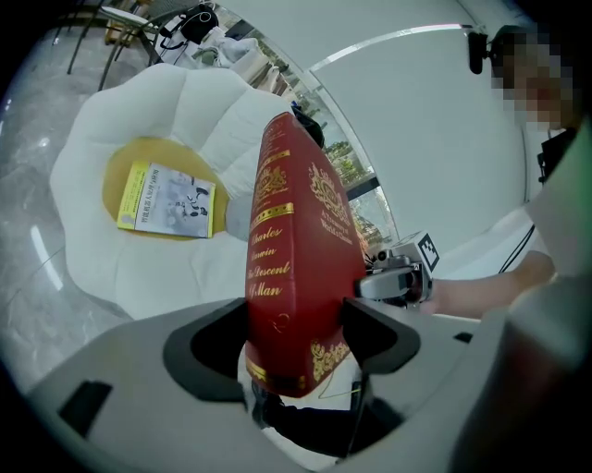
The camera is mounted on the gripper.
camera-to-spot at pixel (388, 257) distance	9 inches.
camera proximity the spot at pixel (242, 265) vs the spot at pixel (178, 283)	The spot at pixel (178, 283).
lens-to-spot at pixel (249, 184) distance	18 inches.
